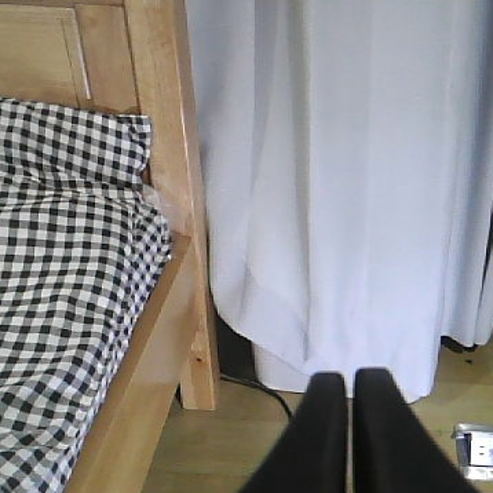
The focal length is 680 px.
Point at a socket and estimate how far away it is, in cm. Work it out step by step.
Location: (475, 439)
Endpoints: (489, 479), (491, 425)
Size in pixels = √((491 - 489)² + (479 - 425)²) = 54 px
Physical size ≈ 9.8 cm
Distance from the camera = focal length · physical size / size in pixels = 680 · 9.8 / 54 = 123.4 cm
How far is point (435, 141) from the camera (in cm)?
106.9
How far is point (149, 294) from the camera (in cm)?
93.1
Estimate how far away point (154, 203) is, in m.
1.003
